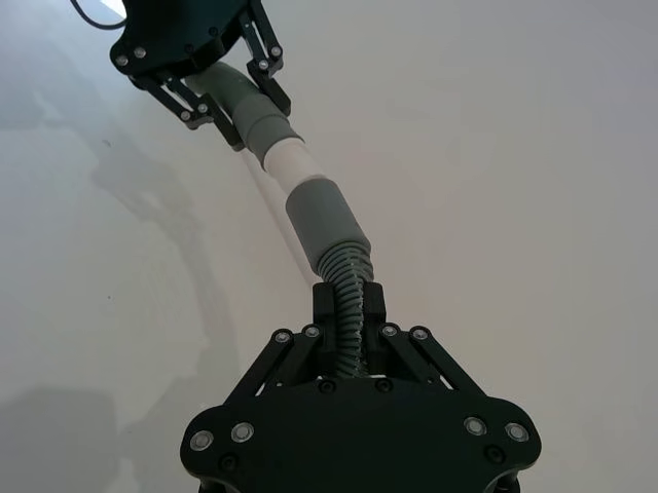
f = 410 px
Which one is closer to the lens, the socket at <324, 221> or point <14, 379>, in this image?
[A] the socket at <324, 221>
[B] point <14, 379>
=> A
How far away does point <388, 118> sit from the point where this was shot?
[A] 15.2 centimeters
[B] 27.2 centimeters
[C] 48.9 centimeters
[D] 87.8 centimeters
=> C
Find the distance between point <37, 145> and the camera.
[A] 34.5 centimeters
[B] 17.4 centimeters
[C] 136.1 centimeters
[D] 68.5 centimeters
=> A
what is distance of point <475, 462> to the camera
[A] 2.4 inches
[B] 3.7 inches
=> B
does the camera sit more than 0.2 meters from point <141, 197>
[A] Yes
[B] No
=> A
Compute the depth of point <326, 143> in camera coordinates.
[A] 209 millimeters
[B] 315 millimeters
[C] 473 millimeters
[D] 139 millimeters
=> C
